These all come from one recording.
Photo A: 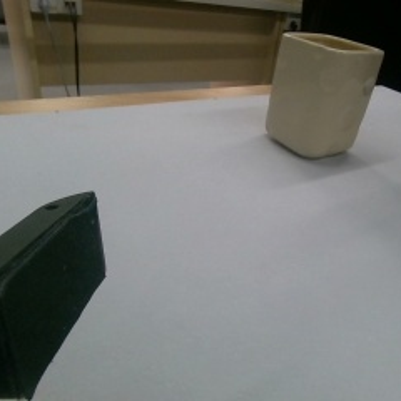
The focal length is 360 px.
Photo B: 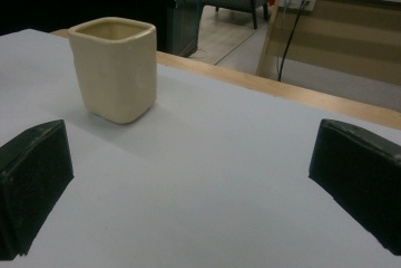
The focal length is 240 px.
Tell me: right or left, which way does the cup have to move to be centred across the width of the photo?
right
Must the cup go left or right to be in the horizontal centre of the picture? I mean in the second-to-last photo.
left
